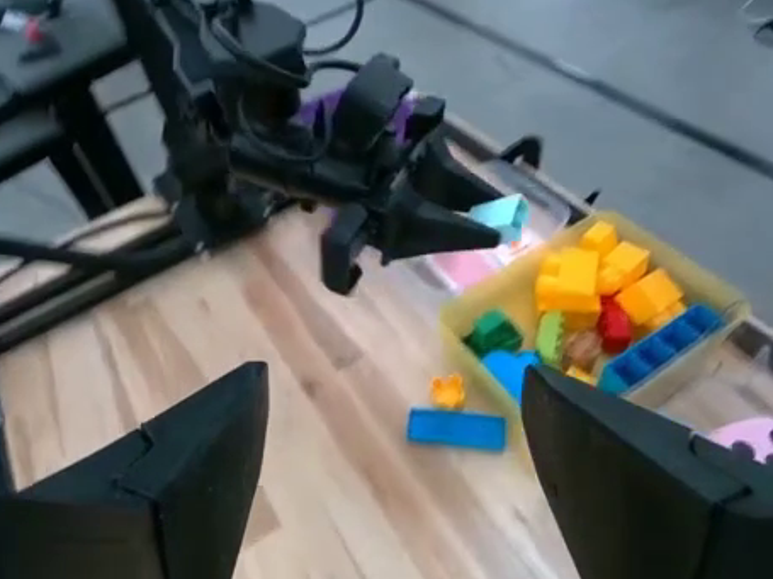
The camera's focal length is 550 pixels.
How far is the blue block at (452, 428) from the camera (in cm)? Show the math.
Real size ≈ 9.7 cm
Opposite edges: (408, 424), (506, 434)
Size in pixels = √((506 − 408)² + (434 − 424)²) = 99 px
Distance = focal length × real size / size in pixels = 550 × 9.7 / 99 = 53.9 cm
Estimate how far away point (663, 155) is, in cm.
208.1
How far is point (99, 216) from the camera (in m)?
1.272
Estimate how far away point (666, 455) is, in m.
0.068
